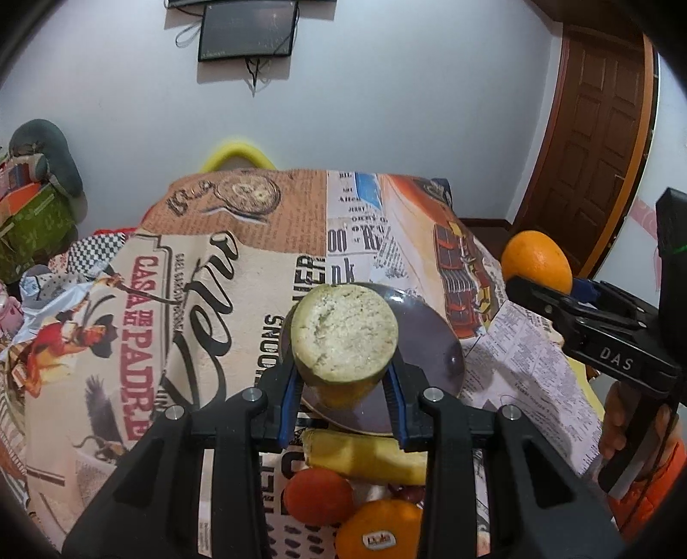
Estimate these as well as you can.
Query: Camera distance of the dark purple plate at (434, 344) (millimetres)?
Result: 282mm
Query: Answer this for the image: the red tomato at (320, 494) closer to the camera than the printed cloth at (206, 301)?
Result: yes
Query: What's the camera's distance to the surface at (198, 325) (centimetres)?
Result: 24.4cm
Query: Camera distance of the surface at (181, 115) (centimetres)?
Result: 84.6cm
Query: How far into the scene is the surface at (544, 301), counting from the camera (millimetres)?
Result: 122mm
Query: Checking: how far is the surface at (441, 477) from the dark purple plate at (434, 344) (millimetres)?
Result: 252mm
